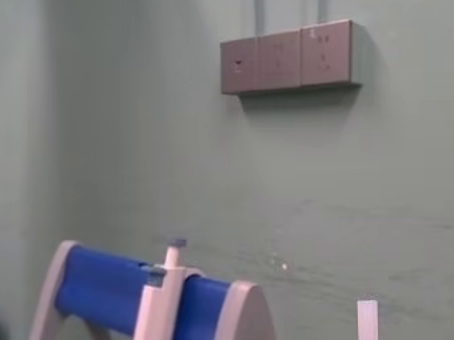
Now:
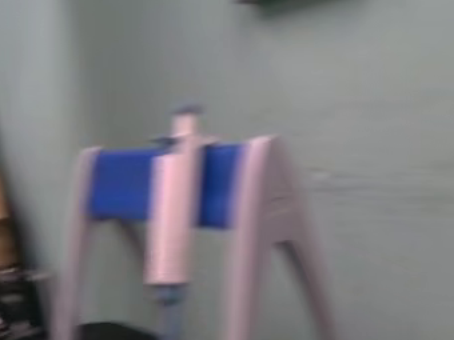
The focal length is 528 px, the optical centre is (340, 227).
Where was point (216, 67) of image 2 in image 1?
[195, 146]
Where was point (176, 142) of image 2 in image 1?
[160, 274]
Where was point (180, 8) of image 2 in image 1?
[166, 84]
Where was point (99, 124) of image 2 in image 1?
[66, 176]
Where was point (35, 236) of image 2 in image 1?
out of view
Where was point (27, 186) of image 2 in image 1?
out of view
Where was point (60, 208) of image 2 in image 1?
[11, 250]
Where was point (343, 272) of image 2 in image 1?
out of view
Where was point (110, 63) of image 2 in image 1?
[86, 120]
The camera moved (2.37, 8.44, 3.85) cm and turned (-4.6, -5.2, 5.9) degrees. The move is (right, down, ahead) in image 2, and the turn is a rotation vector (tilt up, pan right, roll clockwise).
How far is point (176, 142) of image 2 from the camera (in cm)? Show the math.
Same point in image 1: (160, 274)
Lens distortion: small
With the camera's turn undone = (160, 274) rotated by (4.6, 5.2, -5.9) degrees = (216, 246)
Disparity in y = 246 − 142 = 104 px
Pixels from centre = 246 − 227 = 19 px
Depth = (focal length × move down − pixels from centre × move ahead) ÷ disparity = (528 × 8.44 − 19 × 3.85) ÷ 104 = (4456.32 − 73.15) ÷ 104 = 4383.17 ÷ 104 = 42.1 cm
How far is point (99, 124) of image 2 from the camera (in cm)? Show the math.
Same point in image 1: (66, 176)
Lens distortion: small
With the camera's turn undone = (66, 176) rotated by (4.6, 5.2, -5.9) degrees = (116, 161)
Disparity in y = 161 − 124 = 37 px
Pixels from centre = 161 − 227 = -66 px
Depth = (focal length × move down − pixels from centre × move ahead) ÷ disparity = (528 × 8.44 − (-66) × 3.85) ÷ 37 = (4456.32 − (-254.1)) ÷ 37 = 4710.42 ÷ 37 = 127.3 cm
